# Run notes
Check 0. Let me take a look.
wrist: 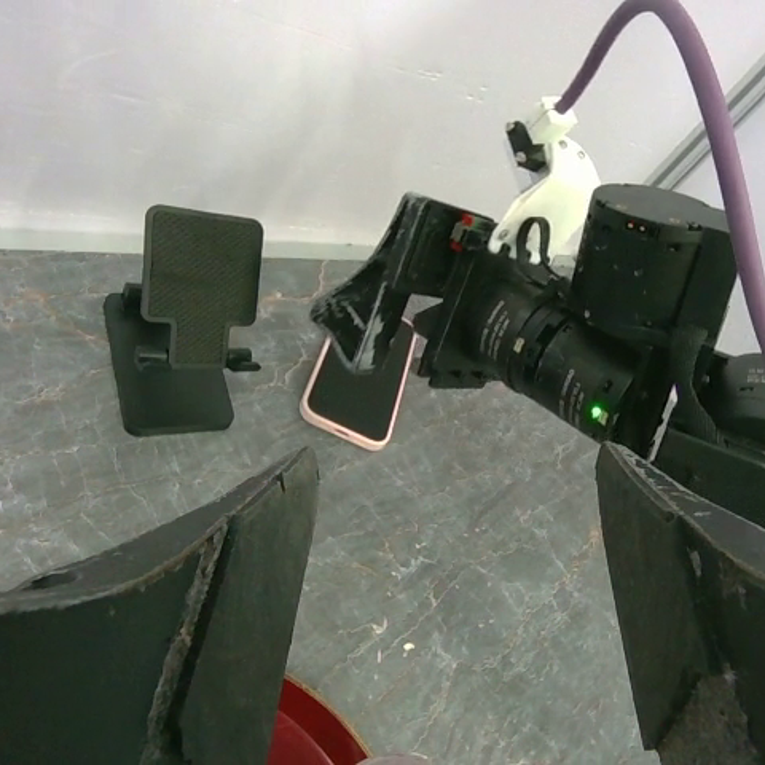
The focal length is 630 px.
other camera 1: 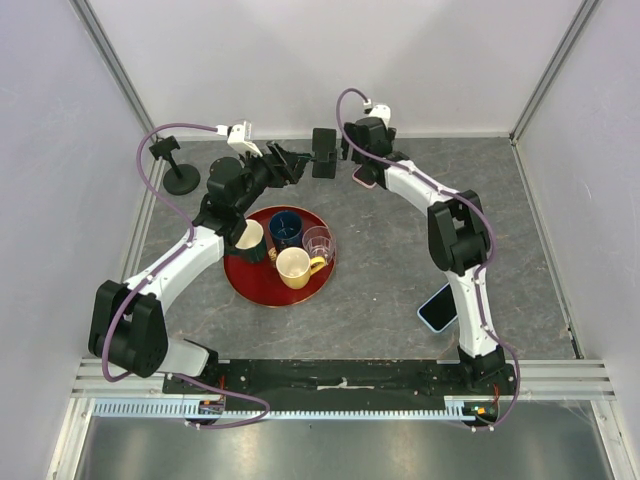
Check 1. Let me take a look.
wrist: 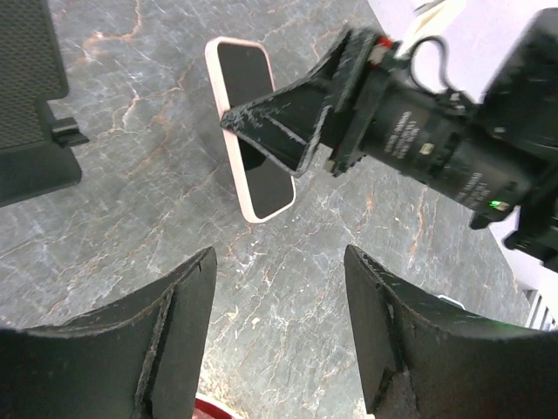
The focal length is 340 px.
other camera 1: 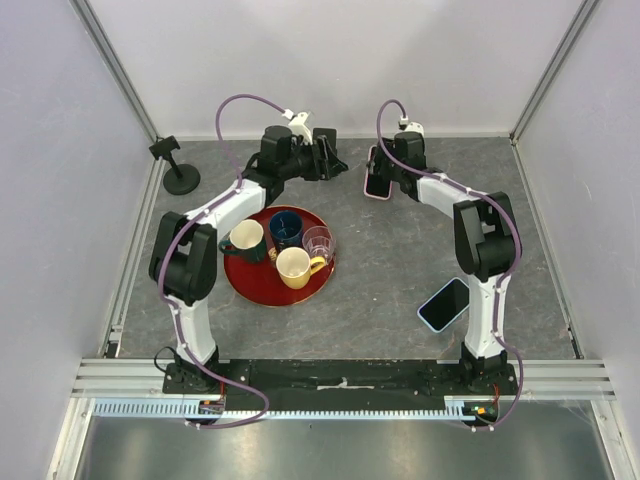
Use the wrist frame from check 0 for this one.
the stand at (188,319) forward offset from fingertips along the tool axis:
19.0cm
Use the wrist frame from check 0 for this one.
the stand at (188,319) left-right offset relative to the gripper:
16.5cm to the left
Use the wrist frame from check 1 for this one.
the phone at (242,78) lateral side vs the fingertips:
Left
